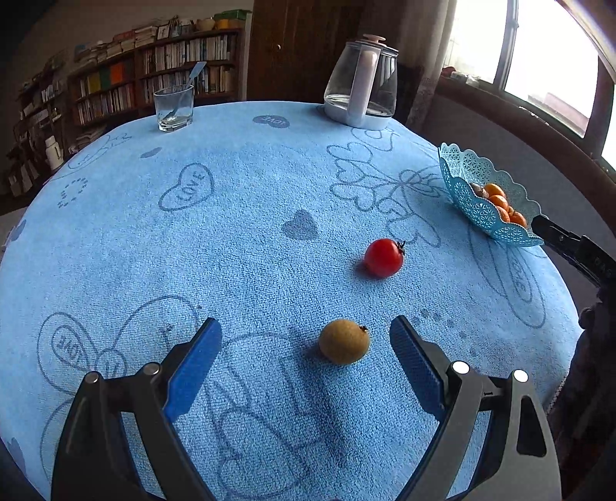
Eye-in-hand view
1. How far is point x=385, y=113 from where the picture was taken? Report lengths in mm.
412 mm
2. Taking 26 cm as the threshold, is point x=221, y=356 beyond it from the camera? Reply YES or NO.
NO
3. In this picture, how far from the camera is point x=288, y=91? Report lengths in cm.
161 cm
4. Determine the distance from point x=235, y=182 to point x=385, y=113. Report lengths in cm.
37 cm
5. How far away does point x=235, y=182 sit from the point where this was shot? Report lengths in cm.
23 cm
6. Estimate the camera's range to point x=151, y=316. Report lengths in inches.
5 in
